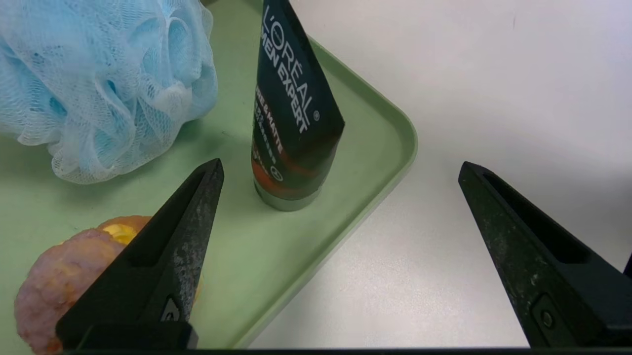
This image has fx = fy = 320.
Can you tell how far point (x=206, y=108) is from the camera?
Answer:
19.7 cm
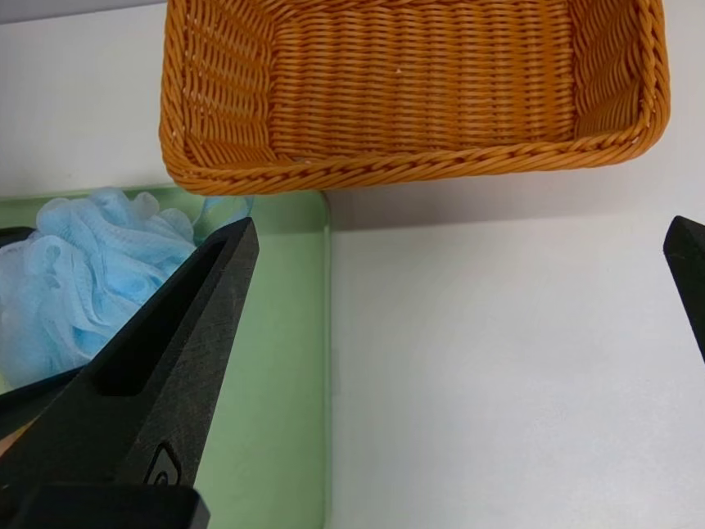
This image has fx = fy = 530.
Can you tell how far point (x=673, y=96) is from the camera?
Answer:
34.8 cm
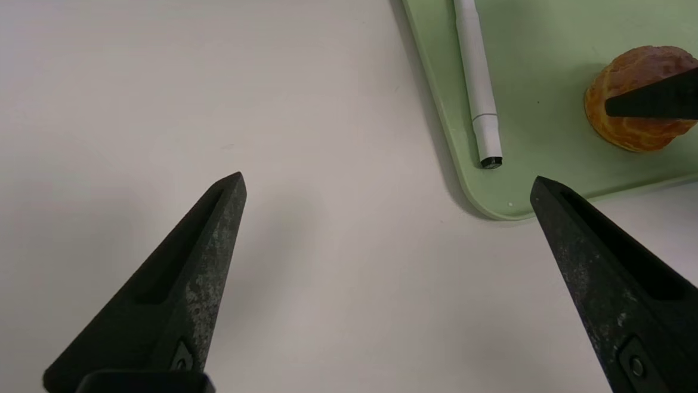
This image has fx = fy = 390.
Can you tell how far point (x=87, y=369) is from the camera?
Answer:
6.3 cm
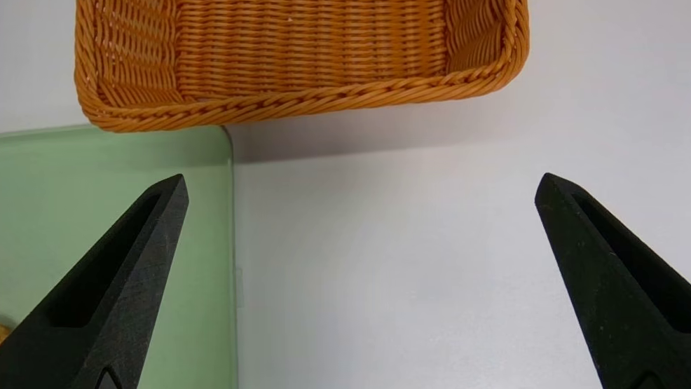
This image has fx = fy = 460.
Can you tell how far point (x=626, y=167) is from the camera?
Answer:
34.8 cm
